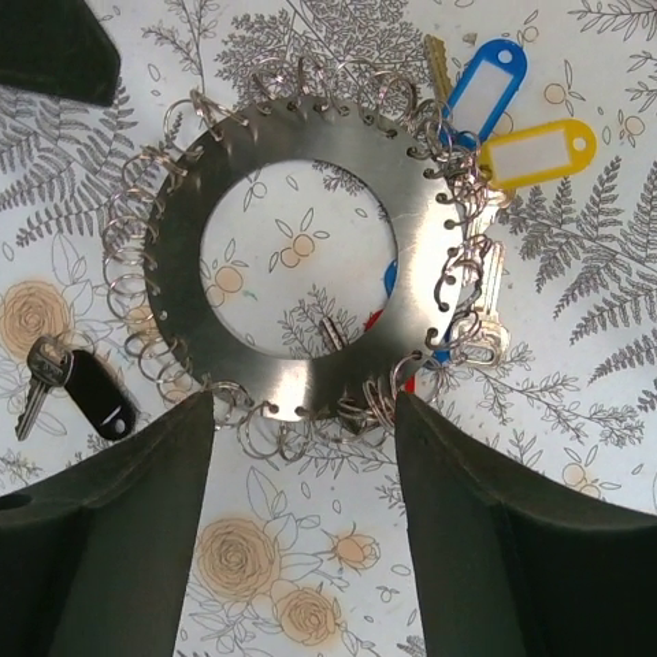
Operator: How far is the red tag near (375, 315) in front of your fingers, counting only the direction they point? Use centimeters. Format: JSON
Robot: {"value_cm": 7.5}
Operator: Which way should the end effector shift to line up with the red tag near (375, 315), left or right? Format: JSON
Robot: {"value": "right"}
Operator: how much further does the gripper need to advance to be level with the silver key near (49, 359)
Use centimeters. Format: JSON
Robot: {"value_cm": 7.2}
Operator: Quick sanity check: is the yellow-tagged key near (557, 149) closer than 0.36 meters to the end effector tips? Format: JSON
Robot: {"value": true}
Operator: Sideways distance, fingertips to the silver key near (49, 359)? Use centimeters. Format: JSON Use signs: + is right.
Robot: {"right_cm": -12.0}
